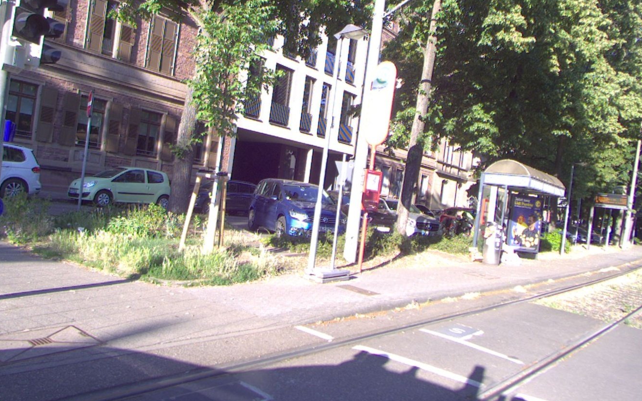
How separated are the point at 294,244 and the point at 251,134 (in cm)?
1875

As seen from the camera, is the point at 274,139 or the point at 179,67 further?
the point at 274,139

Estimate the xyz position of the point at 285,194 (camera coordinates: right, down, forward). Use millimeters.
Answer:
(-953, -157, 12633)

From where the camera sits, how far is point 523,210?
55.2 feet

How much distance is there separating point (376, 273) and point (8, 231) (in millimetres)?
6529

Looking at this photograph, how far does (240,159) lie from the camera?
33486mm

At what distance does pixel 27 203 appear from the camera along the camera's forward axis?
8038 mm

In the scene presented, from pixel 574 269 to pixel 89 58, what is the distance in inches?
751

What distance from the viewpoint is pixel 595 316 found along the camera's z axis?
30.5 feet

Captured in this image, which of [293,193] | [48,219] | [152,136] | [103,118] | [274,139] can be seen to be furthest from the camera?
[274,139]

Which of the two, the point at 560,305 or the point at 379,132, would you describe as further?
the point at 560,305

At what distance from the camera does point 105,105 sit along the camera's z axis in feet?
63.3

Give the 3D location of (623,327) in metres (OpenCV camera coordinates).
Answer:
(4.84, 1.95, 8.03)

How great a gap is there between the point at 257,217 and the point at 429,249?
17.5 ft

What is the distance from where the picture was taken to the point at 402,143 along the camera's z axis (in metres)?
17.0

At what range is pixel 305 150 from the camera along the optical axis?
108 ft

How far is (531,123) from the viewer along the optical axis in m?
16.8

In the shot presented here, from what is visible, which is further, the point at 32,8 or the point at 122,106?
the point at 122,106

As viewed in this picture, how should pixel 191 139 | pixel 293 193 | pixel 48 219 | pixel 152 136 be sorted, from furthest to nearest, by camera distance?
pixel 152 136
pixel 293 193
pixel 191 139
pixel 48 219

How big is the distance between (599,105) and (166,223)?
13.3 m

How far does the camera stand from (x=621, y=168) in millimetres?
40963

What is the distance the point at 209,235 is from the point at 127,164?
12894mm

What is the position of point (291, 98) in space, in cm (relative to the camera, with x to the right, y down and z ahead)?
(-176, -574, 2764)
